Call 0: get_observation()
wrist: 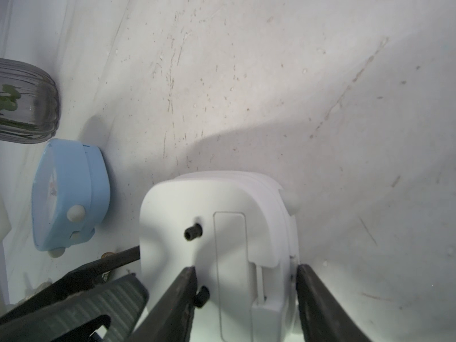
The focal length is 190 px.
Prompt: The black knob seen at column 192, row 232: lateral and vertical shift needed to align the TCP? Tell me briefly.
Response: I'd say 2.5 cm left and 2.3 cm up.

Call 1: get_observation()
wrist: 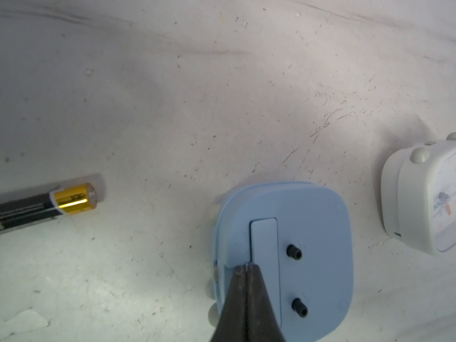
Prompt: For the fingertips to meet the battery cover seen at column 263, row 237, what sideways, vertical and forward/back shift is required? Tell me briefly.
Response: Approximately 1.0 cm right, 1.1 cm up and 1.4 cm forward.

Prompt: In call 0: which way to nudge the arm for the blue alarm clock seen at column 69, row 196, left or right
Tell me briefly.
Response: Going by the photo, left.

